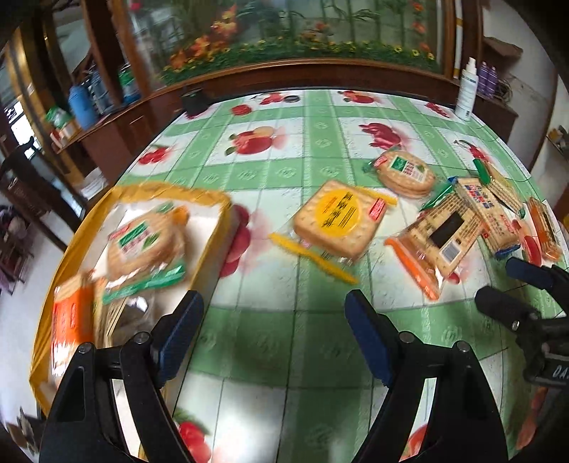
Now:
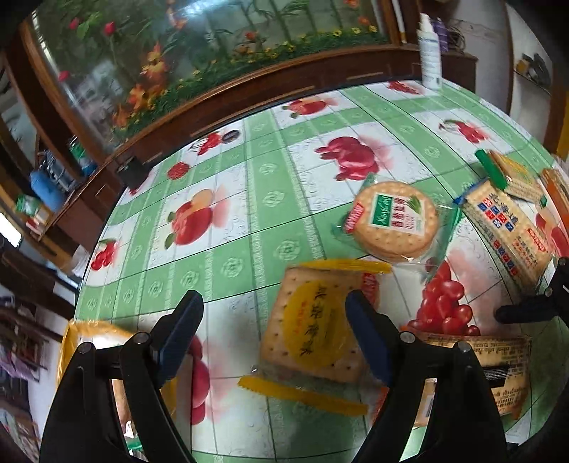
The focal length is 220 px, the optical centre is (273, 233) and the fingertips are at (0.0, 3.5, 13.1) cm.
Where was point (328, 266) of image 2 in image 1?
[355, 187]
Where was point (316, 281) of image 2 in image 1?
[346, 189]
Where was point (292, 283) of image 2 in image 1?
[329, 187]
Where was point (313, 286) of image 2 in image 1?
[344, 191]
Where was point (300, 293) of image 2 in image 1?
[334, 192]
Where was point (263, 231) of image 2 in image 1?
[313, 158]
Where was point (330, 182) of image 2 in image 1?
[365, 145]
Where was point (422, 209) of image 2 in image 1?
[425, 172]
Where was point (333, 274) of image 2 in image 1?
[358, 191]
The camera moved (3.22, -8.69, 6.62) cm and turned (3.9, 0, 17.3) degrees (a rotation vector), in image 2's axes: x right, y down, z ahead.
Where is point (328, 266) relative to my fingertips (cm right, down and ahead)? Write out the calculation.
In image 1: (355, 187)
Lens distortion: too large to triangulate
Depth ≈ 14.3 cm
Right of the camera = (x − centre x) × depth / focal length = (328 − 273) × 14.3 / 220 = 3.6 cm
Down from the camera = (y − centre y) × depth / focal length = (266 − 233) × 14.3 / 220 = 2.1 cm
From the fingertips = (right, down, depth) − fingertips = (3.6, 2.1, 14.3) − (0.0, 3.5, 13.1) = (3.6, -1.4, 1.2) cm
Is that point where the fingertips would close? no
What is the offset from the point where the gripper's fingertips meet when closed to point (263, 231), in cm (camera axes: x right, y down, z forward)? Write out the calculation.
In image 1: (313, 158)
Lens distortion: too large to triangulate
Depth ≈ 20.6 cm
Right of the camera = (x − centre x) × depth / focal length = (263 − 273) × 20.6 / 220 = -0.9 cm
Down from the camera = (y − centre y) × depth / focal length = (231 − 233) × 20.6 / 220 = -0.2 cm
From the fingertips = (right, down, depth) − fingertips = (-0.9, -0.2, 20.6) − (0.0, 3.5, 13.1) = (-0.9, -3.7, 7.5) cm
Is that point where the fingertips would close? no
